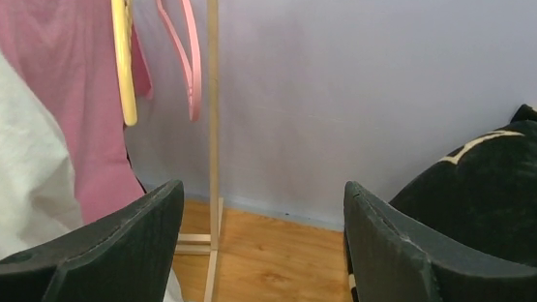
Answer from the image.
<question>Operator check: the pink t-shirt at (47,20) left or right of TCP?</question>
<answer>It's left for the pink t-shirt at (47,20).</answer>
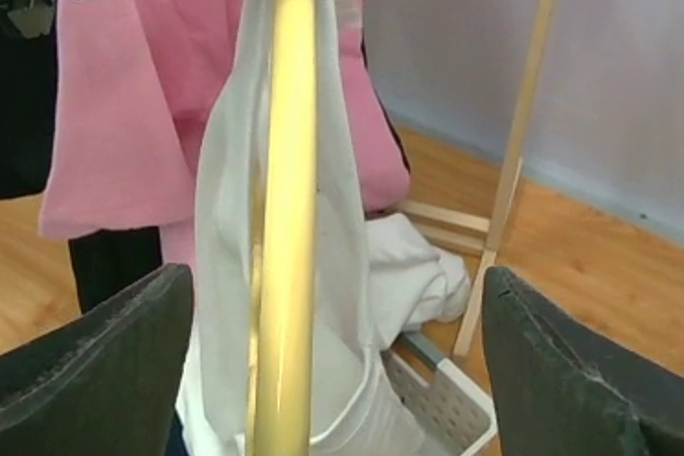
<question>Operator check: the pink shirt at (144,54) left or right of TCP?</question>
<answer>It's left for the pink shirt at (144,54).</answer>
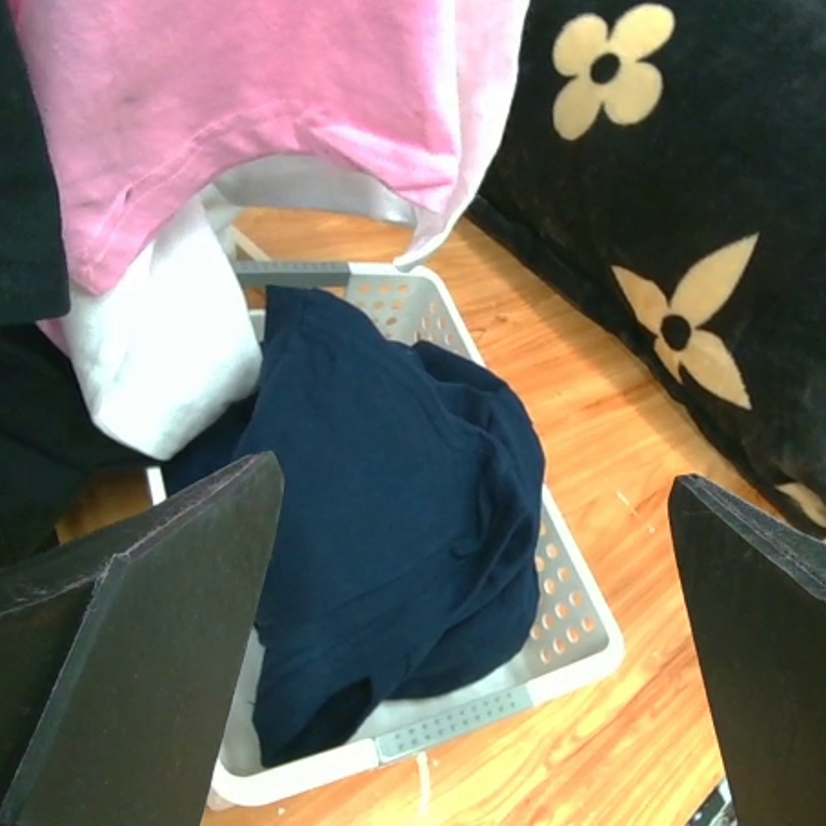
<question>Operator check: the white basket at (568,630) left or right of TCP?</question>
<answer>It's right for the white basket at (568,630).</answer>
